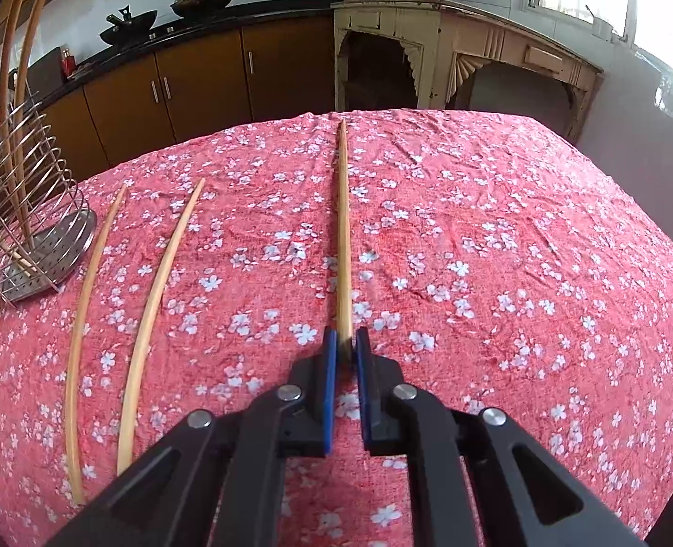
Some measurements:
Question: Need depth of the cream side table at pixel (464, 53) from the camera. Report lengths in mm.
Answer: 465 mm

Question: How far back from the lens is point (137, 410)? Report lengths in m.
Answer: 0.10 m

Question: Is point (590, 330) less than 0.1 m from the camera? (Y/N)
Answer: N

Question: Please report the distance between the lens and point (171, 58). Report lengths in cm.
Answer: 80 cm

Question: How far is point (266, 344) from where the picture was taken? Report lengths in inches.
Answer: 5 in

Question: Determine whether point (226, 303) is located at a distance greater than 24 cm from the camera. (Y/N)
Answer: N

